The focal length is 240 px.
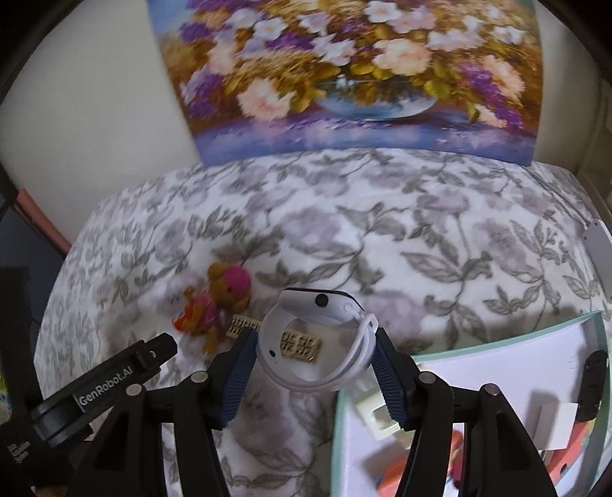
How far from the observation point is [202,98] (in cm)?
27.0

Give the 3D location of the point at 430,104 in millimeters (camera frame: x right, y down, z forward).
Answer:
(165, -225, 231)

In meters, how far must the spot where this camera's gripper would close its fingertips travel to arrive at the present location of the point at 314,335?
0.05

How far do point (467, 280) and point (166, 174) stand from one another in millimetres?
562

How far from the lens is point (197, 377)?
0.07 metres

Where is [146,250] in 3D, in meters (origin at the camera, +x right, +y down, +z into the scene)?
(-0.250, -0.029, 0.295)

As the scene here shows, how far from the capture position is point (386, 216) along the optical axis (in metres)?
0.22

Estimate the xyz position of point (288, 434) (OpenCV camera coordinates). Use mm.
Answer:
(-17, 128, 148)

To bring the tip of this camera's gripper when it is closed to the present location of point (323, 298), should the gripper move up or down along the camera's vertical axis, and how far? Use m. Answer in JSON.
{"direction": "up", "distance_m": 0.021}

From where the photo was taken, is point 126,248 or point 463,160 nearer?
point 463,160

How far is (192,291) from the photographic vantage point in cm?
19.3

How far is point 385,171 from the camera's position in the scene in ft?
0.89

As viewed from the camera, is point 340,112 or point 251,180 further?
point 251,180

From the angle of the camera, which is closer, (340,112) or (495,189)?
(495,189)

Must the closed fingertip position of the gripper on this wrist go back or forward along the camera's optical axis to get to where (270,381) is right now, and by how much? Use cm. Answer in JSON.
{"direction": "forward", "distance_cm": 4.4}

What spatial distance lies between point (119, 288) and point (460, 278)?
43.4 centimetres

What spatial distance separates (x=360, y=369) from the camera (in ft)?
0.33

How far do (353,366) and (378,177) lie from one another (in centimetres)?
23.8

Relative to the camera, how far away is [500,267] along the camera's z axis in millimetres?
178

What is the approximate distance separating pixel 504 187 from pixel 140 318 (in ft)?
1.66

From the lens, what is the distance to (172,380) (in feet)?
0.61

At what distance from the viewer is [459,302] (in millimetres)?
173

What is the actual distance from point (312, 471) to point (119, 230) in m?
0.50

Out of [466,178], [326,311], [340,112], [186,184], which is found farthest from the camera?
[186,184]

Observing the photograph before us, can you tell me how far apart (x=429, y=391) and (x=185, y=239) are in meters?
0.31

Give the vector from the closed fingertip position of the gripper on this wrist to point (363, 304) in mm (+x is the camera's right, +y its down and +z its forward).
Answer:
(44, -7, 62)

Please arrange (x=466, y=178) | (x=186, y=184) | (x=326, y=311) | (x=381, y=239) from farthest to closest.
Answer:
(x=186, y=184)
(x=466, y=178)
(x=381, y=239)
(x=326, y=311)
